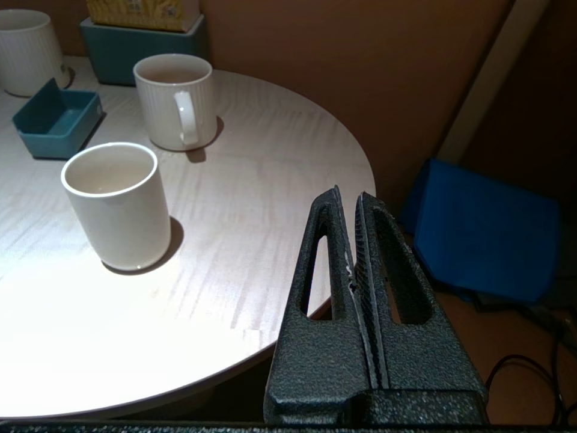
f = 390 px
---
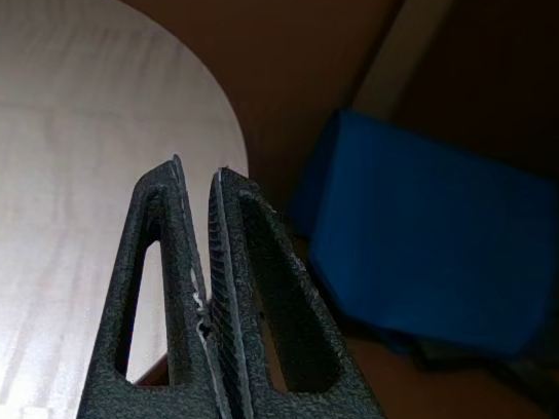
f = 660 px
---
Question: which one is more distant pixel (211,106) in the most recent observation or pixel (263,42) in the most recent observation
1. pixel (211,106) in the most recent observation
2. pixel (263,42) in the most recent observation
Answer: 2. pixel (263,42) in the most recent observation

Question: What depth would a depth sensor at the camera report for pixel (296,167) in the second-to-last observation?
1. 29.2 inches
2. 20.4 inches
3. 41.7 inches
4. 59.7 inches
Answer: 2. 20.4 inches

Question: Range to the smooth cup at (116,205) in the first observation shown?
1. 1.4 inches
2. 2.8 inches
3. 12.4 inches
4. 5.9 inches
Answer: 3. 12.4 inches

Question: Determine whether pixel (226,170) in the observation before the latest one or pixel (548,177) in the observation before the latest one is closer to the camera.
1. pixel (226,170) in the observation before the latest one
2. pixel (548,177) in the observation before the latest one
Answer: 1. pixel (226,170) in the observation before the latest one

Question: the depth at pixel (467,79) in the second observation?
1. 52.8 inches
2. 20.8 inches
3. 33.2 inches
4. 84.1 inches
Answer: 3. 33.2 inches

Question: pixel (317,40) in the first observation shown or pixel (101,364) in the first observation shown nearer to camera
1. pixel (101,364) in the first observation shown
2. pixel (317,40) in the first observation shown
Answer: 1. pixel (101,364) in the first observation shown

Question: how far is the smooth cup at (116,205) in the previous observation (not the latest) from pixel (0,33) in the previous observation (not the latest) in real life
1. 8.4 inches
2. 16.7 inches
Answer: 2. 16.7 inches

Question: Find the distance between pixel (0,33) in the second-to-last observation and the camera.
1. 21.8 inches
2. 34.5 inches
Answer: 1. 21.8 inches

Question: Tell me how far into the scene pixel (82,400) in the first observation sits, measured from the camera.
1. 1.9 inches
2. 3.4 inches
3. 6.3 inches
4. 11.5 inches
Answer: 4. 11.5 inches

